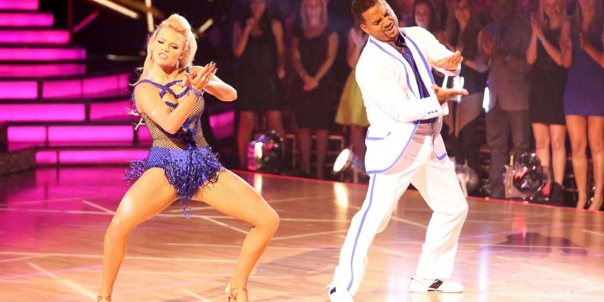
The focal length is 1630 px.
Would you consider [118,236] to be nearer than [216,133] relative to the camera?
Yes

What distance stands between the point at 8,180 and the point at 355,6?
10.4 m

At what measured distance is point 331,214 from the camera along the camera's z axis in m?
14.1

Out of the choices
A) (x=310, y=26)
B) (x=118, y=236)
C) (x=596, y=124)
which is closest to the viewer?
(x=118, y=236)

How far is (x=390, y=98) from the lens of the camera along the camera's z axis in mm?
7742

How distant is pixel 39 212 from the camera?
13977 millimetres

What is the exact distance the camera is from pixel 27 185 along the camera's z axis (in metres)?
17.1

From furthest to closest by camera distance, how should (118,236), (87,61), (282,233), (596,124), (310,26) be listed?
(87,61) → (310,26) → (596,124) → (282,233) → (118,236)

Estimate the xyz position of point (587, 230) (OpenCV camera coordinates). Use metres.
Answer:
(2.29, 0.63, 13.05)

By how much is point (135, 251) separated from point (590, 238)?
3638 mm

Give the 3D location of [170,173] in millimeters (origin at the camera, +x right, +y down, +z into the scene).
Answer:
(-597, 101, 7395)

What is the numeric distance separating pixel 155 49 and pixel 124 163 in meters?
13.6

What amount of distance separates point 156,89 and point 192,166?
15.4 inches

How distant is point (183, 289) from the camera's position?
875 centimetres

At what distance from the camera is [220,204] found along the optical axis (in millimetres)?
7637

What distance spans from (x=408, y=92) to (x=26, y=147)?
12252mm

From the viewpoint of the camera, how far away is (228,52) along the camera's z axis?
21.0 metres

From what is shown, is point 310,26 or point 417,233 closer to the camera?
point 417,233

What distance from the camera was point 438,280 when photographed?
28.8 feet

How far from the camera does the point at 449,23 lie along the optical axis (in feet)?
55.0

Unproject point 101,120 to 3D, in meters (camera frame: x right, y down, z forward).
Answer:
(-2.63, -0.40, 21.39)

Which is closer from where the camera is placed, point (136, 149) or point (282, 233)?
point (282, 233)

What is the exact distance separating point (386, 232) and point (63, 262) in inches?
128
